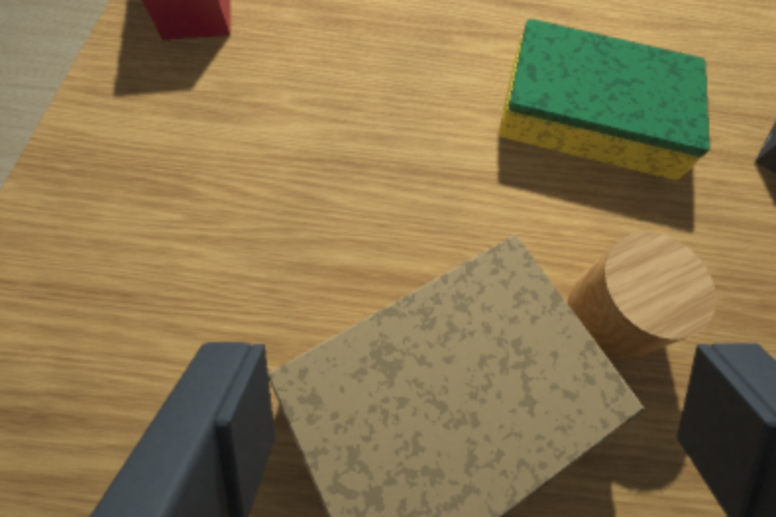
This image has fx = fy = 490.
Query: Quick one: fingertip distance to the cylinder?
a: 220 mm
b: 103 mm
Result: b
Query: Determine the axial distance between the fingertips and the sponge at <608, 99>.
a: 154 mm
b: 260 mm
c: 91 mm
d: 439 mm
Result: a
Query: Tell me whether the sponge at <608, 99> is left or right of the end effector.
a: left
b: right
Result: b
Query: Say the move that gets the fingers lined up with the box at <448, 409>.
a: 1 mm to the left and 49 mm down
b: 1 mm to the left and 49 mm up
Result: a
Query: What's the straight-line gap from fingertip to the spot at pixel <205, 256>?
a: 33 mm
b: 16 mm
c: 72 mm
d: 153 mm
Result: d
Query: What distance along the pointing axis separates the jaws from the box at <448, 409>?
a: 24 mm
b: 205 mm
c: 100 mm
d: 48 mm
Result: d
